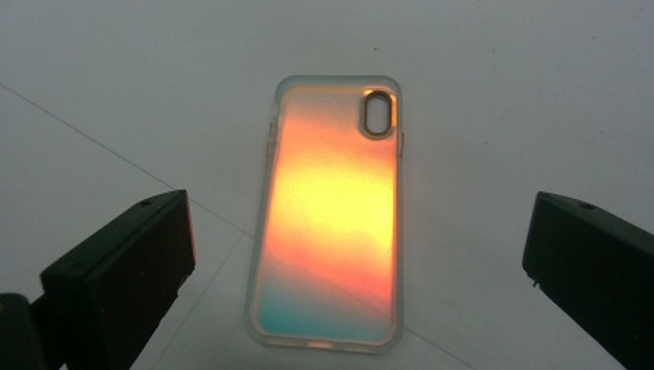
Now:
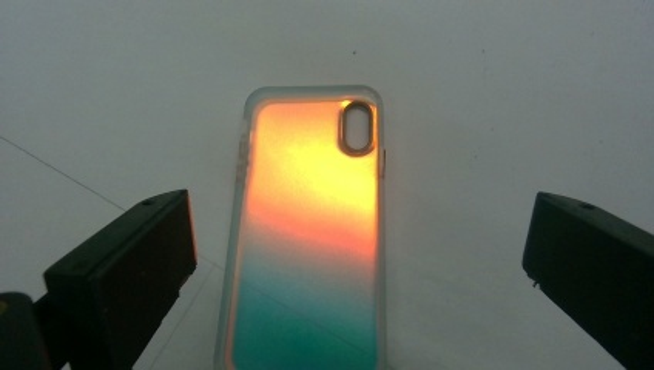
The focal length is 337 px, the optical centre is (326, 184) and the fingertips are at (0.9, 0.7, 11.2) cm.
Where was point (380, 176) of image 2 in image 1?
[398, 156]
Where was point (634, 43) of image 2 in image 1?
[634, 48]
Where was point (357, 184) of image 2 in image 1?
[377, 163]
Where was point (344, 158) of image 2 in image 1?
[365, 140]
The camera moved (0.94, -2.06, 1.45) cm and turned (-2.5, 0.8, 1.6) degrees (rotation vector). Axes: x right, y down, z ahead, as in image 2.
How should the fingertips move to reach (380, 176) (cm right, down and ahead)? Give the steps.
Same point in image 1: (398, 156)
Lens distortion: small
Corrected for the turn = (398, 156) rotated by (2.5, -0.8, -1.6) degrees = (392, 139)
Disparity in y = 139 - 176 = -37 px
Pixels from centre = 139 - 184 = -45 px
Depth = (focal length × move down - pixels from centre × move ahead) / disparity = (337 × (-2.06) - (-45) × 1.45) / (-37) = (-694.22 - (-65.25)) / (-37) = -628.97 / (-37) = 17.0 cm
Right of the camera = (x - centre x) × depth / focal length = (380 - 326) × 17.0 / 337 = 2.7 cm
Down from the camera = (y - centre y) × depth / focal length = (176 - 184) × 17.0 / 337 = -0.4 cm
From the fingertips = (right, down, depth) - fingertips = (2.7, -0.4, 17.0) - (0.9, 0.7, 11.2) = (1.8, -1.1, 5.8) cm
Between the fingers? no
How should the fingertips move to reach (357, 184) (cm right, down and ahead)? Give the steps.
Same point in image 1: (377, 163)
Lens distortion: small
Corrected for the turn = (377, 163) rotated by (2.5, -0.8, -1.6) degrees = (372, 147)
Disparity in y = 147 - 184 = -37 px
Pixels from centre = 147 - 184 = -37 px
Depth = (focal length × move down - pixels from centre × move ahead) / disparity = (337 × (-2.06) - (-37) × 1.45) / (-37) = (-694.22 - (-53.65)) / (-37) = -640.57 / (-37) = 17.3 cm
Right of the camera = (x - centre x) × depth / focal length = (357 - 326) × 17.3 / 337 = 1.6 cm
Down from the camera = (y - centre y) × depth / focal length = (184 - 184) × 17.3 / 337 = 0.0 cm
From the fingertips = (right, down, depth) - fingertips = (1.6, 0.0, 17.3) - (0.9, 0.7, 11.2) = (0.7, -0.7, 6.1) cm
Between the fingers? no
